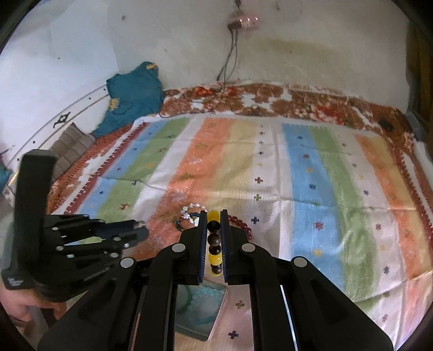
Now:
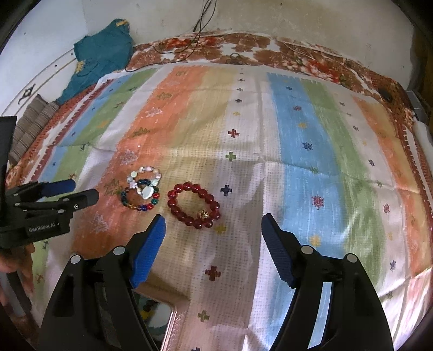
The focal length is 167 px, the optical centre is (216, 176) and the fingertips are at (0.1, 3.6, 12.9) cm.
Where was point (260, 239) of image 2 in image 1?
[278, 252]
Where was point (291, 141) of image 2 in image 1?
[300, 183]
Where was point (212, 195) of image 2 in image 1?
[245, 223]
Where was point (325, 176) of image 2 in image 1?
[325, 207]
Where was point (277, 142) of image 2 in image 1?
[290, 186]
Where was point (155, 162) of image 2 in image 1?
[202, 200]
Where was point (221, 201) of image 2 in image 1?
[252, 227]
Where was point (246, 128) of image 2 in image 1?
[267, 175]
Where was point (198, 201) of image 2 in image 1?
[236, 227]
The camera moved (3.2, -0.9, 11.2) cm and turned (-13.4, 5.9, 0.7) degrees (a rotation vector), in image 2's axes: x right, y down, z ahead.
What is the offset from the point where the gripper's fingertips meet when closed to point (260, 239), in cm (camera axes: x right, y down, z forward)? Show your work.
Same point in image 1: (278, 252)
Lens distortion: too large to triangulate
Depth by eye ≈ 19.2 cm
Right of the camera ≈ 5.5 cm
Down from the camera ≈ 7.9 cm
Offset = (right, down, depth) - fingertips = (5.5, 7.9, 19.2) - (0.1, 3.6, 12.9) = (5.4, 4.3, 6.3) cm
Would closing now pinch that exact spot? no
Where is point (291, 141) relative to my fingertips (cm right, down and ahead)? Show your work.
Same point in image 1: (300, 183)
Lens distortion: too large to triangulate
Depth by eye ≈ 28.0 cm
Right of the camera ≈ 14.0 cm
Down from the camera ≈ -6.6 cm
Offset = (right, down, depth) - fingertips = (14.0, -6.6, 28.0) - (0.1, 3.6, 12.9) = (13.9, -10.2, 15.1) cm
Would closing now pinch that exact spot? no
